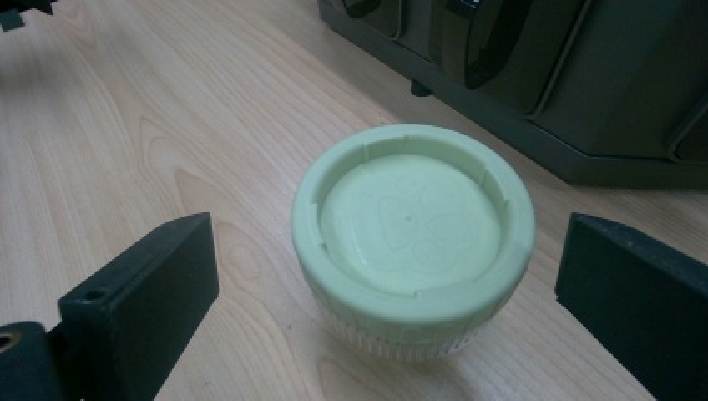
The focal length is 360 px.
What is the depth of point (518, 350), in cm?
15.8
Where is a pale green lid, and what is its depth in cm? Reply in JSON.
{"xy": [414, 213], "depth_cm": 12.7}
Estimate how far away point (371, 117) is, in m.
0.26
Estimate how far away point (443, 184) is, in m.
0.13
